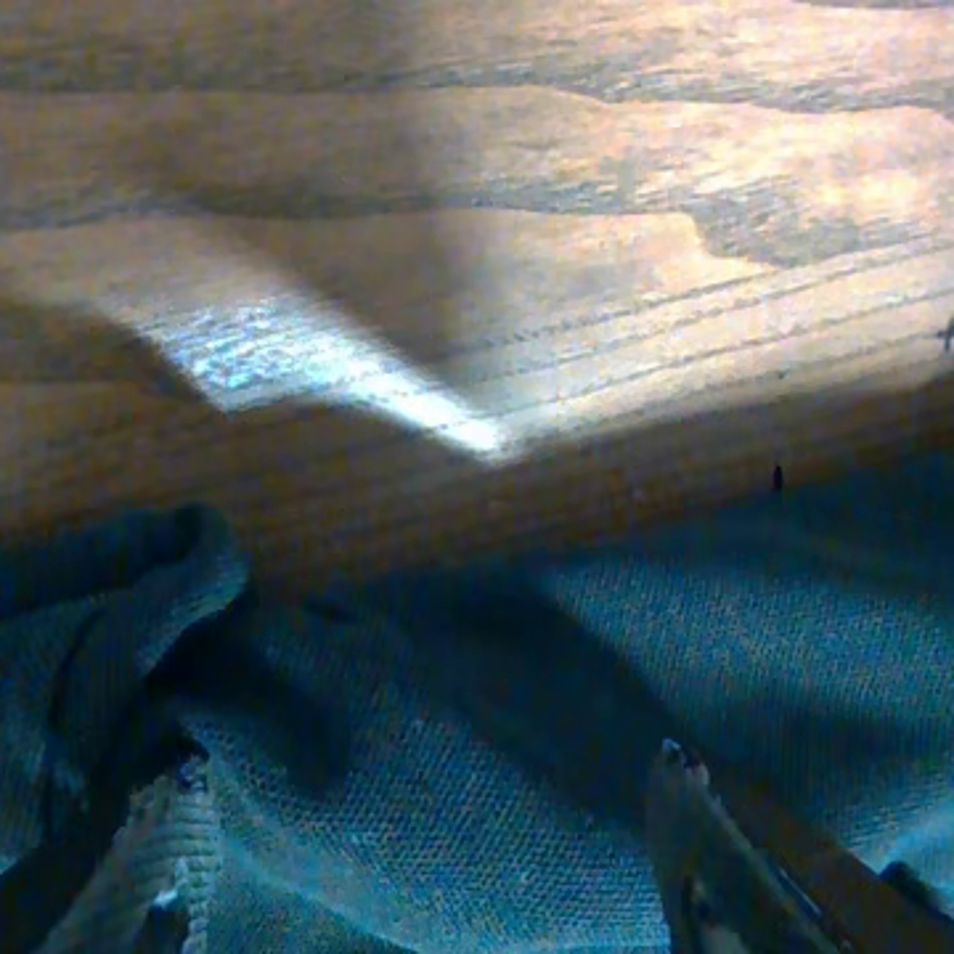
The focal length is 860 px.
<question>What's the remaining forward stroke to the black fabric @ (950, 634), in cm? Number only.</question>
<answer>4.0</answer>
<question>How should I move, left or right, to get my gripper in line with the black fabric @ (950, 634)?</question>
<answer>right</answer>
